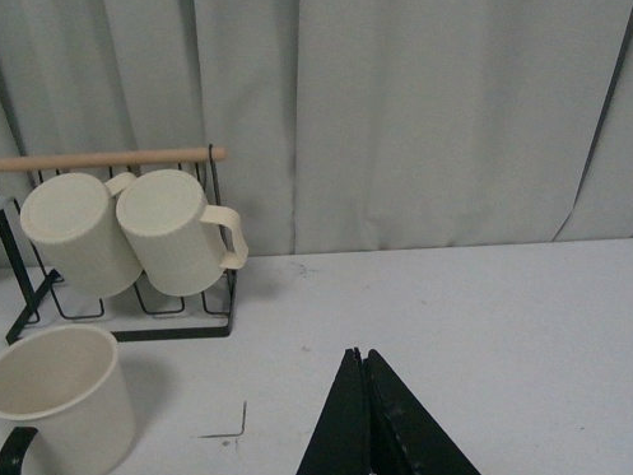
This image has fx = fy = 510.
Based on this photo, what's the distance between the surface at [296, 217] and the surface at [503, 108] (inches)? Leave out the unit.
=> 10.0
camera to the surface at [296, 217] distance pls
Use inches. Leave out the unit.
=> 23.6
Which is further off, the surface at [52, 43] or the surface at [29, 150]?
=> surface at [29, 150]
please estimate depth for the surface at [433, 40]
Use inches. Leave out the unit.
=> 19.3
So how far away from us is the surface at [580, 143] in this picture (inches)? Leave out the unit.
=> 21.8
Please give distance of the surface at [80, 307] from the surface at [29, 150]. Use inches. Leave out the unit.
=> 7.1
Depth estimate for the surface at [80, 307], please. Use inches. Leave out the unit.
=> 21.2
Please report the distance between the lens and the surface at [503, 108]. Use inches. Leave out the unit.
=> 21.0
